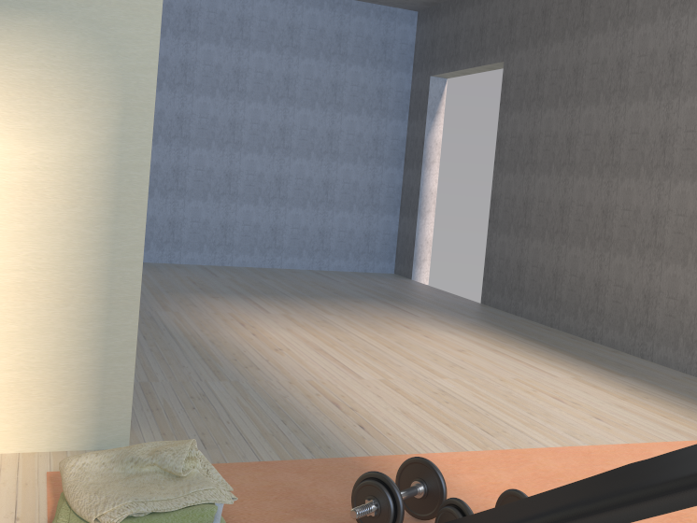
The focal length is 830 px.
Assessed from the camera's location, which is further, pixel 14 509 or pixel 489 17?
pixel 489 17

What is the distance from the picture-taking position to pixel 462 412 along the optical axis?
11.6 ft

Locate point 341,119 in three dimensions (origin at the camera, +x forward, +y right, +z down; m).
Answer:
(8.40, -0.07, -1.45)

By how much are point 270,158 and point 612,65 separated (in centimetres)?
374

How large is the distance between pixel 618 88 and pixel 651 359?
1.81 meters

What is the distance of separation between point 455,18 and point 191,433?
5.78 m

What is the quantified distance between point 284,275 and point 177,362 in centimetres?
379

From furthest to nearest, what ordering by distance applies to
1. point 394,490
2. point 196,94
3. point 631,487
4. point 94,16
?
1. point 196,94
2. point 94,16
3. point 394,490
4. point 631,487

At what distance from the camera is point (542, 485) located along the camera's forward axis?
2730 mm

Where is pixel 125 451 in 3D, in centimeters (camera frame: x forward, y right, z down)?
(218, -57, 49)

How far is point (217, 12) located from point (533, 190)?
11.7ft

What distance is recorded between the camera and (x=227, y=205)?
26.6 feet

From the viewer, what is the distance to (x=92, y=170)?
264cm

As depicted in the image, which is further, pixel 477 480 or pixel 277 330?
pixel 277 330

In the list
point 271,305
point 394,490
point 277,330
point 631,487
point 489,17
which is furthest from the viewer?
point 489,17

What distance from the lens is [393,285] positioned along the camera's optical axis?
25.6 ft

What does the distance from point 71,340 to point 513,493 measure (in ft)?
4.75

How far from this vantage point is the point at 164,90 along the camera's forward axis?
7.78m

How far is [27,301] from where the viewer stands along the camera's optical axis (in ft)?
8.62

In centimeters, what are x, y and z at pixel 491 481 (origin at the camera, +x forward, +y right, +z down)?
(273, 47, 72)

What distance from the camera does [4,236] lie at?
2581mm

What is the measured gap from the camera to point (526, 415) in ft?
11.8

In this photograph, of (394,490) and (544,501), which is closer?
(544,501)
